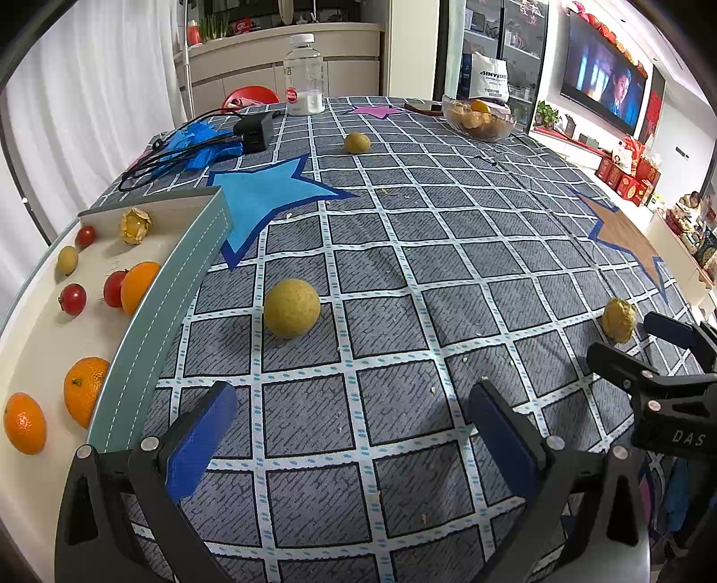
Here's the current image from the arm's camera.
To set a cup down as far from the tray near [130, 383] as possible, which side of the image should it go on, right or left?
right
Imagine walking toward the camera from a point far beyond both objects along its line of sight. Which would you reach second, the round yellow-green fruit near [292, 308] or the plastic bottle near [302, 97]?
the round yellow-green fruit
